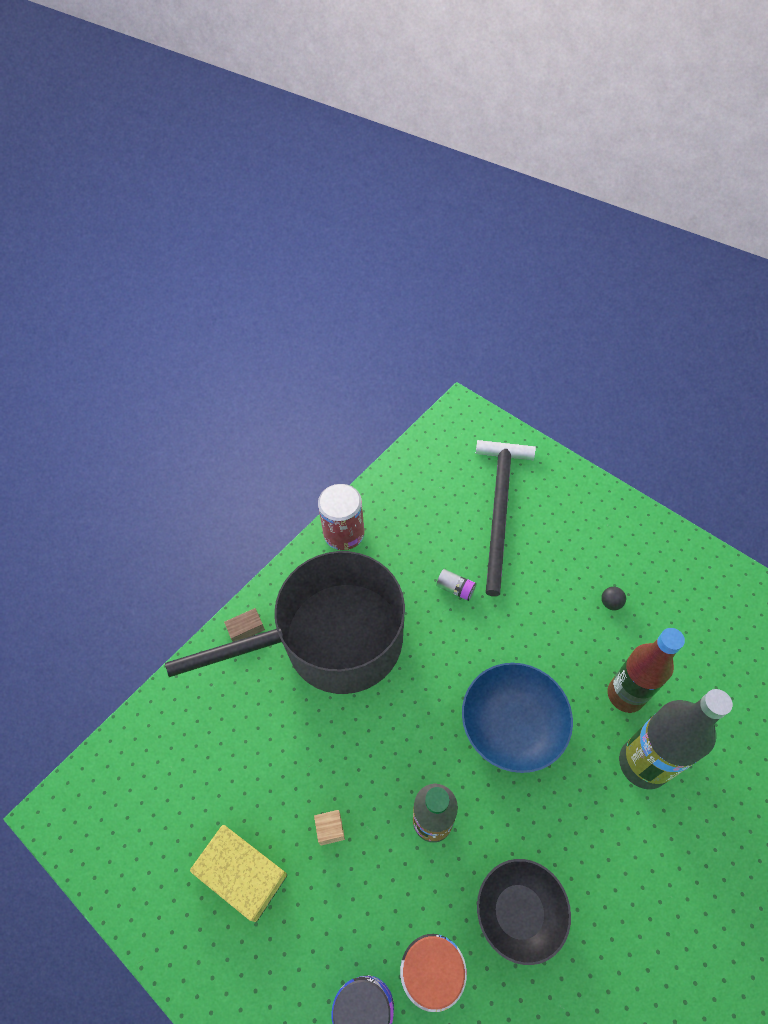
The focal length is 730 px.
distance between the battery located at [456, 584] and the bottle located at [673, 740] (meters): 0.43
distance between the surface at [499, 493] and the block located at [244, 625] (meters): 0.51
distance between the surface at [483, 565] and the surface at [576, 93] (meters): 2.35
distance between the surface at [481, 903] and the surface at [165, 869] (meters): 0.44
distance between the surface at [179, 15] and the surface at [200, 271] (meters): 1.69
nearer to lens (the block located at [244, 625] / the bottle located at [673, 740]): bottle
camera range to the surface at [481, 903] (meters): 0.97
